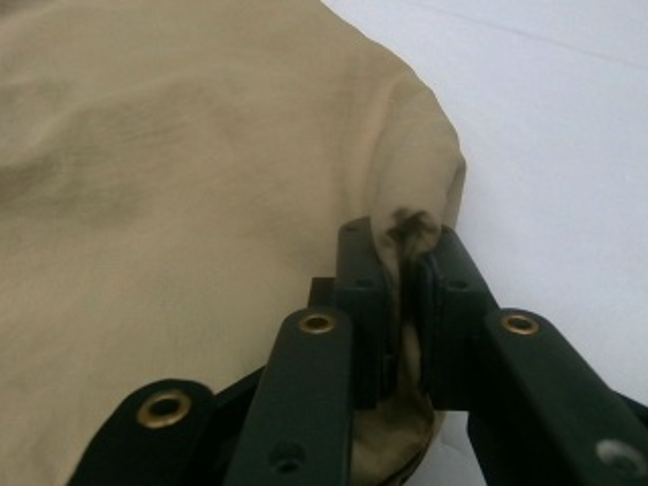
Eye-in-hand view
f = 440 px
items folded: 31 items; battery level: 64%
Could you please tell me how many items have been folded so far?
31 items
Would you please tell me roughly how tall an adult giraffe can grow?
An adult giraffe can grow to roughly 5 metres tall or a little more.
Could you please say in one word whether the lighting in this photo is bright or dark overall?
Bright
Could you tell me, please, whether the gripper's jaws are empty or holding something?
Holding something
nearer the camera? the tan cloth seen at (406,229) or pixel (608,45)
the tan cloth seen at (406,229)
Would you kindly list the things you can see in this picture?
I can see a piece of tan fabric, a black gripper with brass-coloured rings, and a white surface.
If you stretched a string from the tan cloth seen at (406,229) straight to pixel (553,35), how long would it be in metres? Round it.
0.17 metres
